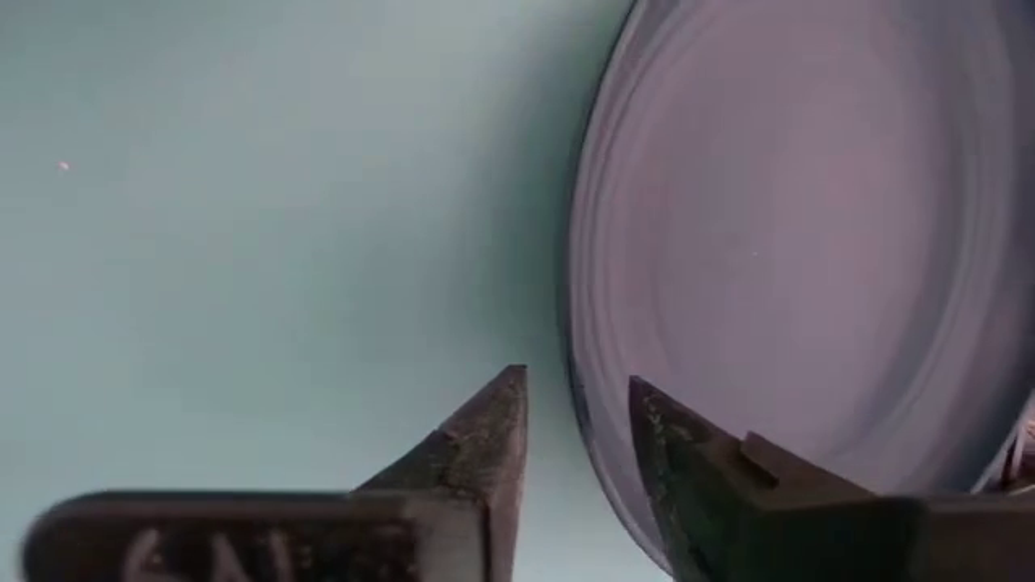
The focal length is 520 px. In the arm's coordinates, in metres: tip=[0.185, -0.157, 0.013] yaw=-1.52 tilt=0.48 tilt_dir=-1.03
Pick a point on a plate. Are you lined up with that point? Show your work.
Plate: at (802, 265)
Going straight down, the gripper lands at: (539, 363)
Gap right in the picture ≈ 0.081 m
Gap up in the picture ≈ 0.021 m
Picture right, in the arm's axes = (cos(yaw), sin(yaw)) = (cos(-1.52), sin(-1.52)) = (0.051, -0.999)
Picture up, in the arm's axes = (-sin(yaw), cos(yaw)) = (0.999, 0.051)
Move = gap right × picture right + gap up × picture up = 0.081 × (0.051, -0.999) + 0.021 × (0.999, 0.051) = (0.025, -0.080) m
Target = tip + move = (0.185, -0.157) + (0.025, -0.080) = (0.210, -0.237) m
Distance to move = √(0.025² + (-0.080)²) = 0.084 m
Lined up (within 0.02 m)? 0.084 ≥ 0.02, so no
